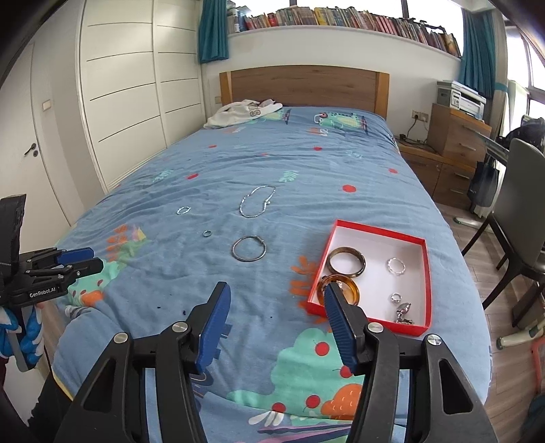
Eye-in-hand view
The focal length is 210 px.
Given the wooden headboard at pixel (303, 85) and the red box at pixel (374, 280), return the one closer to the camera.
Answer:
red box
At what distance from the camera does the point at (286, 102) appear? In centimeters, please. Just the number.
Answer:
162.7
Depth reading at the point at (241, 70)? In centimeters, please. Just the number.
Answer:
152.1
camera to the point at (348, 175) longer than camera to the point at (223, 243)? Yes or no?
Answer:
Yes.
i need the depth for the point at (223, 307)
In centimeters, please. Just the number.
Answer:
9.7
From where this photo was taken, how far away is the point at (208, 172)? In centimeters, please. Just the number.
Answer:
72.1
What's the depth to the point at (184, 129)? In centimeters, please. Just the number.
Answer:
168.5
